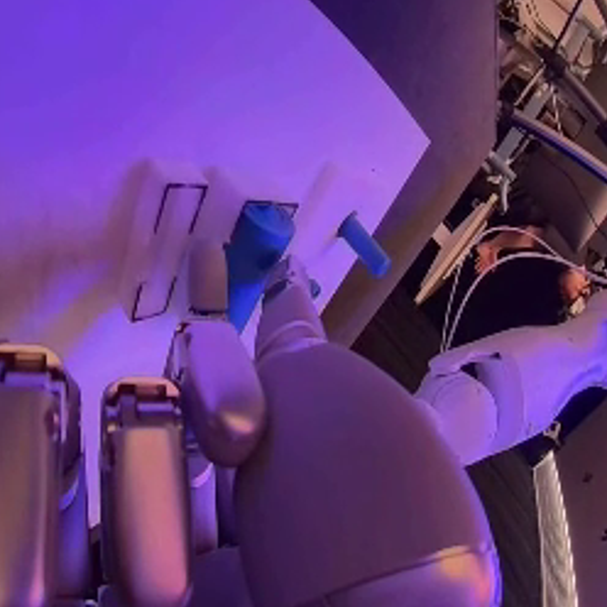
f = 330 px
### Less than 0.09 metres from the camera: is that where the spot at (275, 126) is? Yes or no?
No.

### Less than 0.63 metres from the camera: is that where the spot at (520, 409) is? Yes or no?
Yes.

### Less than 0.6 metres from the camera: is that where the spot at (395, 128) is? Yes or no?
Yes.

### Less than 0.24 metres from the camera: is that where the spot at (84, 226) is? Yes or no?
Yes.

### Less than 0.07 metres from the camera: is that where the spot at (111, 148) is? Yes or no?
No.

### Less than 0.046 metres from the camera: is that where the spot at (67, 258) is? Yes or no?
No.

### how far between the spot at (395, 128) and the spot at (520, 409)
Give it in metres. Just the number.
0.281

